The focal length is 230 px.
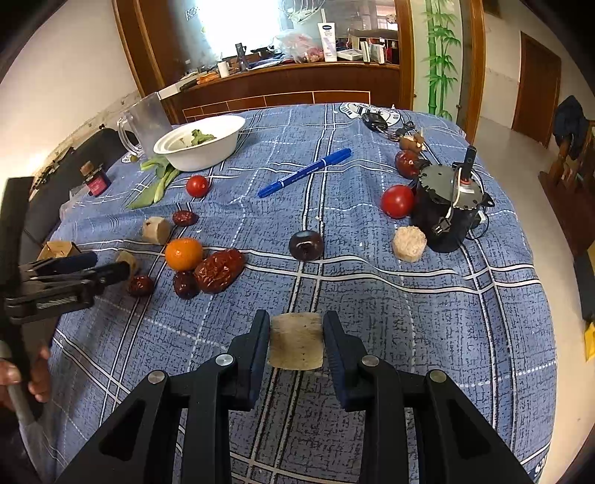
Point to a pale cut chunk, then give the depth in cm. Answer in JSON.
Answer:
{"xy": [296, 341], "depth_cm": 10.5}

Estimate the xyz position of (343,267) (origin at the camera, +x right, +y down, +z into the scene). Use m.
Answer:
(0.037, 0.008, 0.170)

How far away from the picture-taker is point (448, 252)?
159 mm

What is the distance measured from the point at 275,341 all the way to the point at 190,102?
1.211 m

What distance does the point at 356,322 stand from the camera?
0.475 ft

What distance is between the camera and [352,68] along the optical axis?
0.546 m

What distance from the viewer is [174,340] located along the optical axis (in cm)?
15.6

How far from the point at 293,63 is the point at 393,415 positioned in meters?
0.958

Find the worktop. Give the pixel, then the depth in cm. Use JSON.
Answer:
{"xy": [428, 298], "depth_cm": 14.3}

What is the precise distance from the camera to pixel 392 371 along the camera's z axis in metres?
0.067

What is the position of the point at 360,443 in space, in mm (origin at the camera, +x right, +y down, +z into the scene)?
(39, 109, 96)

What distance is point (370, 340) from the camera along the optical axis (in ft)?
0.443

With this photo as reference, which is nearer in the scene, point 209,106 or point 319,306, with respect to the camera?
point 319,306

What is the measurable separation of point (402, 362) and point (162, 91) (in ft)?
4.602

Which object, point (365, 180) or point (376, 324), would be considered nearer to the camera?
point (376, 324)

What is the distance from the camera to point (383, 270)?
164mm

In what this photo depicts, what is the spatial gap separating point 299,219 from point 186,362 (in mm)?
155

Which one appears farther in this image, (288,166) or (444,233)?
(288,166)

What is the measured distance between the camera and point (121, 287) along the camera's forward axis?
198 millimetres
